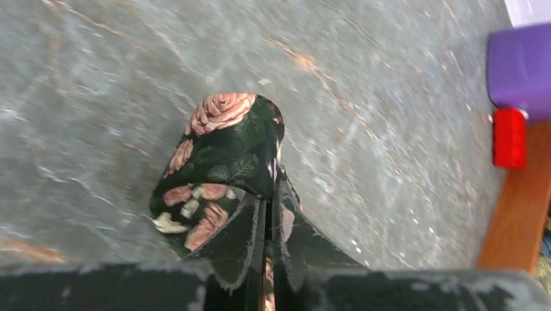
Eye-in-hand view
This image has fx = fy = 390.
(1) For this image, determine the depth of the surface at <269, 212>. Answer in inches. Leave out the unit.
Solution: 4.6
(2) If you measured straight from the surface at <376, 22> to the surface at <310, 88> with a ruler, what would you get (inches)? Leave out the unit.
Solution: 3.9
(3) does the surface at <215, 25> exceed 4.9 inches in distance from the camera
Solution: yes
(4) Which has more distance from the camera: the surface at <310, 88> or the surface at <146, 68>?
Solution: surface at <310, 88>
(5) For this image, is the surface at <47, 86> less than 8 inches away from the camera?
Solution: yes
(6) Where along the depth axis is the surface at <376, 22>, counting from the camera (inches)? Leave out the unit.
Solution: 12.1
